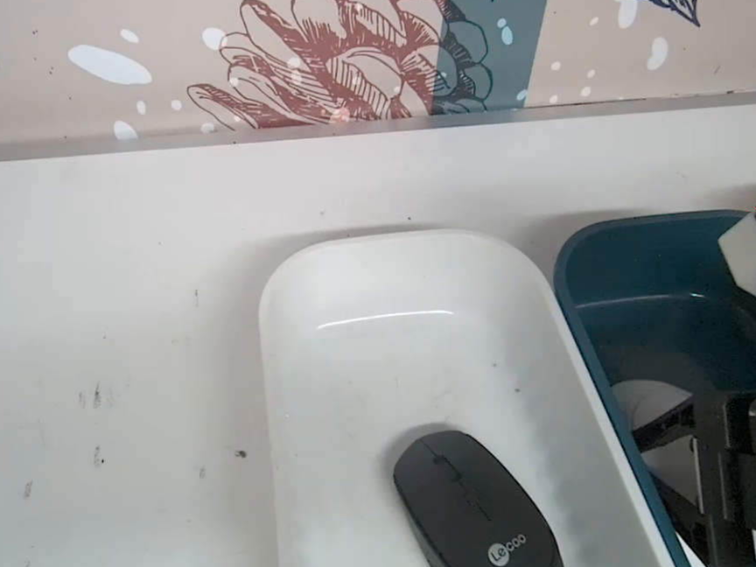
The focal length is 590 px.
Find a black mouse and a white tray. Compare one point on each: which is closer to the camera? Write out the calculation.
Black mouse: at (481, 528), depth ≈ 28.5 cm
White tray: at (416, 335), depth ≈ 38.4 cm
Depths: 28.5 < 38.4
Answer: black mouse
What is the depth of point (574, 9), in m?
0.49
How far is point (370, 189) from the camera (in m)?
0.47
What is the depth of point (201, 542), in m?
0.32
